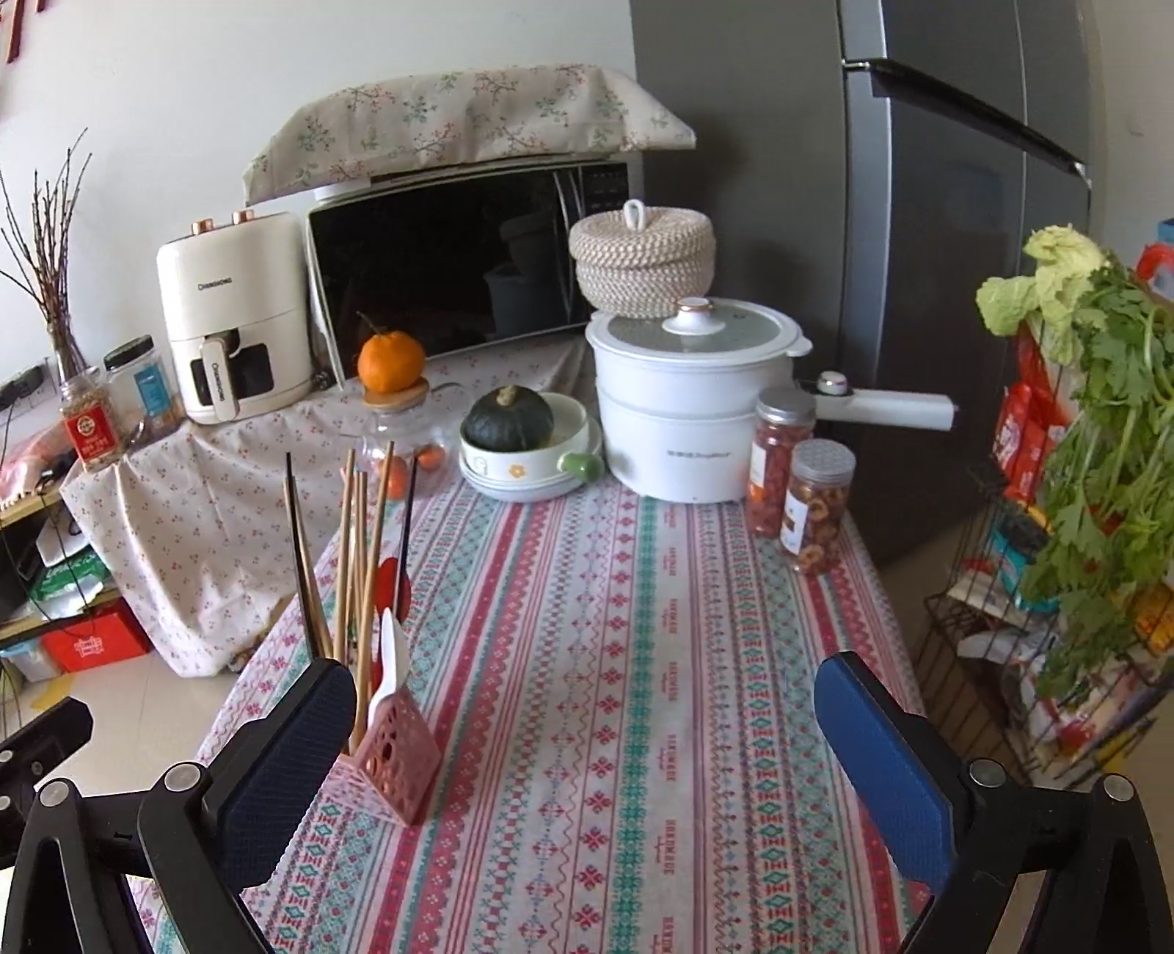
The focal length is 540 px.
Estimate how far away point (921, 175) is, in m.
0.508
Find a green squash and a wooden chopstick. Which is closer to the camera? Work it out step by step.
Green squash: at (511, 419), depth: about 60.2 cm
Wooden chopstick: at (368, 594), depth: about 30.5 cm
Comparison: 30.5 < 60.2
Closer: wooden chopstick
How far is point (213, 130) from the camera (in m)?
0.638
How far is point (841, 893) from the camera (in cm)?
24.0
